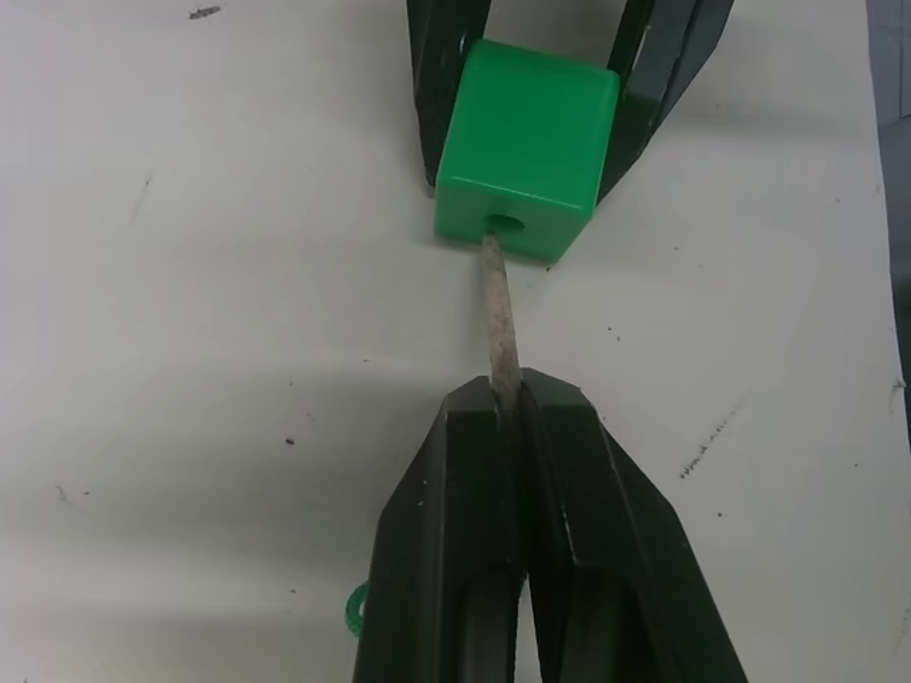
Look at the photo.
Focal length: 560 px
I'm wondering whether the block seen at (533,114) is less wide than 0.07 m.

Yes

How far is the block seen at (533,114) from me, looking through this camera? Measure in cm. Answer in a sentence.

Relative to the camera, the block seen at (533,114) sits at a depth of 10.3 cm.

